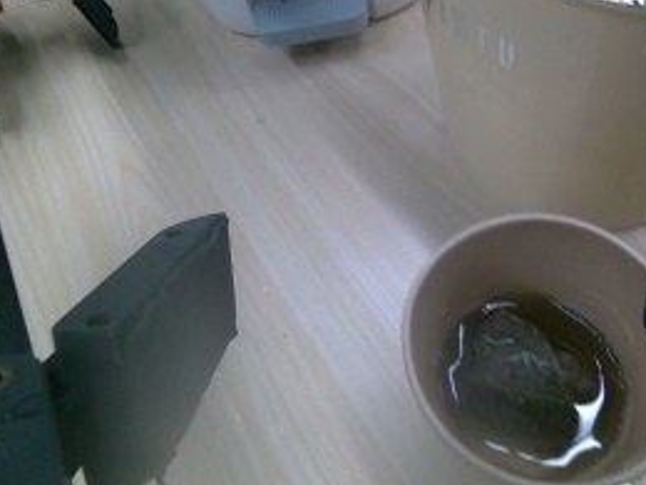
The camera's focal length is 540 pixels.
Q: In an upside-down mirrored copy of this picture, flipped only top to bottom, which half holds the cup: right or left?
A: Right.
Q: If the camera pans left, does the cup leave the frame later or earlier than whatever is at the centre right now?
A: Earlier.
